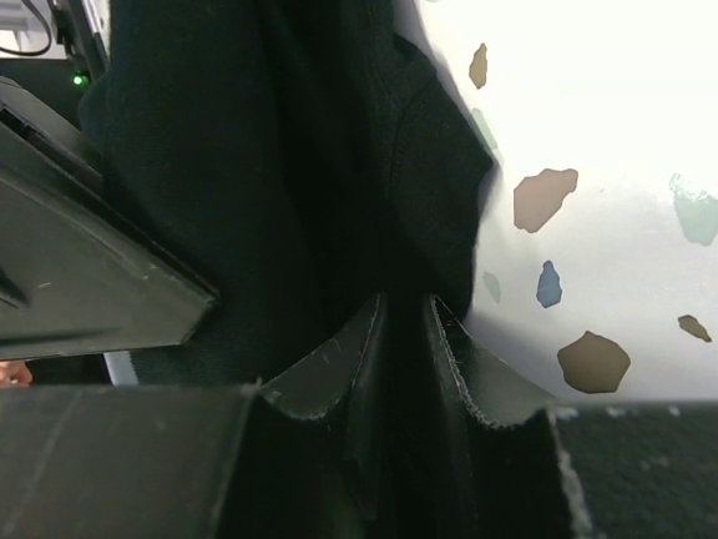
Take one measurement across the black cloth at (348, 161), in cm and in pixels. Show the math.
Real size ≈ 8.7 cm
Edge pixels: (105, 161), (490, 161)
Size in the image = 490 − 105 = 385 px
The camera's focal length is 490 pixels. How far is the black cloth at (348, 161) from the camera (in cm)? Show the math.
Distance = focal length × real size ÷ size in the image = 490 × 8.7 ÷ 385 = 11.1 cm
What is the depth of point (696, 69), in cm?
8.6
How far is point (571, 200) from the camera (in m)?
0.110
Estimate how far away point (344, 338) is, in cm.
10.6
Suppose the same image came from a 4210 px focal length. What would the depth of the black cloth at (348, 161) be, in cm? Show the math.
Distance = focal length × real size ÷ size in the image = 4210 × 8.7 ÷ 385 = 95.1 cm
